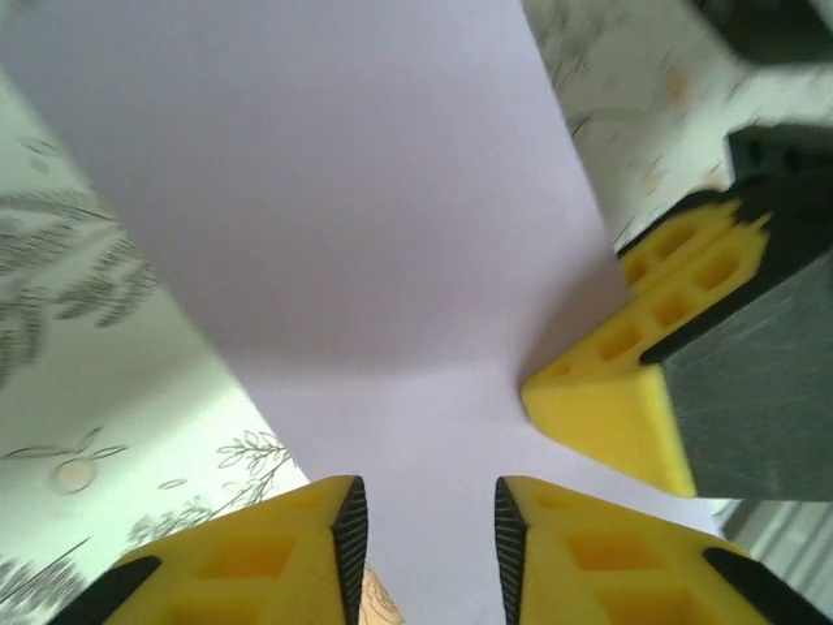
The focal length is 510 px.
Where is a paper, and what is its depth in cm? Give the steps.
Location: (348, 181)
Edges: (232, 369), (564, 127)
Apparent size = sqrt((564 - 232)^2 + (369 - 127)^2) = 411 px
Actual size ≈ 9.7 cm
Depth = focal length * actual size / apparent size = 510 * 9.7 / 411 = 12.0 cm
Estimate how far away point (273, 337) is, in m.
0.130
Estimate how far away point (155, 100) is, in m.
0.109
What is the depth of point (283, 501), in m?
0.079
